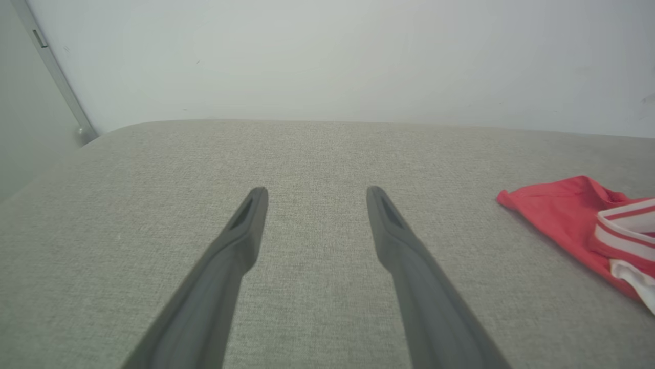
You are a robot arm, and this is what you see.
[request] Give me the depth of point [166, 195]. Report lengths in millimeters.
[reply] The distance from the camera to point [166, 195] is 247 millimeters.
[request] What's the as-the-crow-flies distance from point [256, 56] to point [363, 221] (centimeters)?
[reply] From point [256, 56] to point [363, 221] it is 47.5 centimeters.
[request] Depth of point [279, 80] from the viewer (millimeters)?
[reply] Along the camera's viewing axis, point [279, 80] is 568 millimeters out.
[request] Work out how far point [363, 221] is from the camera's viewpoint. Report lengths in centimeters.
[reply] Relative to the camera, point [363, 221] sits at a depth of 21.9 centimeters.
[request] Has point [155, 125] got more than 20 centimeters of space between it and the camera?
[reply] Yes.
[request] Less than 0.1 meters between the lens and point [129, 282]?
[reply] No.
